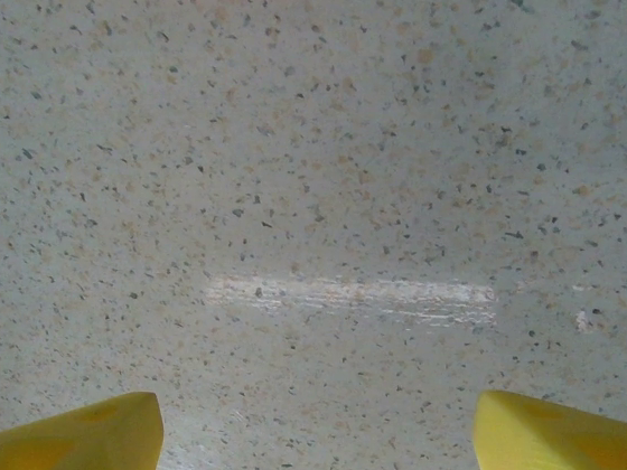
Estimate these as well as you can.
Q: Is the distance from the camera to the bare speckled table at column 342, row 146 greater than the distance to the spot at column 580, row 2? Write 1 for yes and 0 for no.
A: 1
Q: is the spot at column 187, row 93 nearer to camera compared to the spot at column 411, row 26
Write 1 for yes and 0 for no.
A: 0
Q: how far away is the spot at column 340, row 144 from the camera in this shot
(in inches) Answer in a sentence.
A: From the lens, the spot at column 340, row 144 is about 5.8 in away.
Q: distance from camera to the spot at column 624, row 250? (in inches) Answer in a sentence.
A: The spot at column 624, row 250 sits 5.3 in from the camera.
